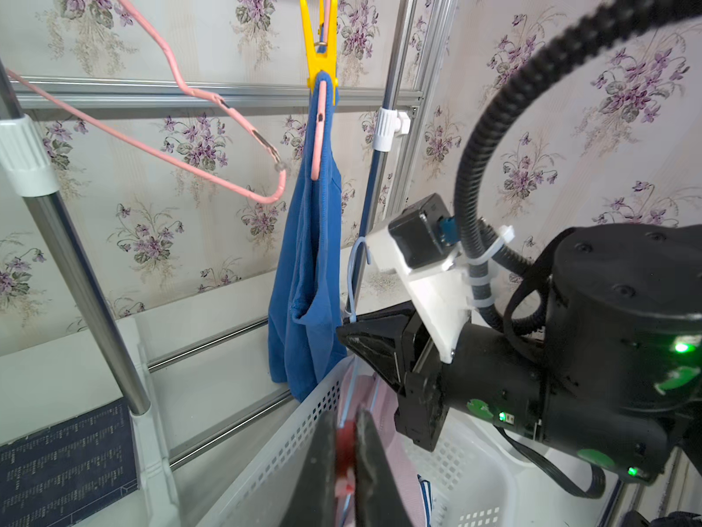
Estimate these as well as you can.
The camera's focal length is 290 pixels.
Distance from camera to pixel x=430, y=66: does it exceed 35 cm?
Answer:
yep
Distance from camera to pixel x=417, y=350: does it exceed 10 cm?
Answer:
yep
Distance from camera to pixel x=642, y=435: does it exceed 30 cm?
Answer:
nope
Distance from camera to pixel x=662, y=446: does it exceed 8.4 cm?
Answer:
yep
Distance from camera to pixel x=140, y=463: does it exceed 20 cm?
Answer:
yep
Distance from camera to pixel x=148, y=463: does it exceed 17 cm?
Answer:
yep
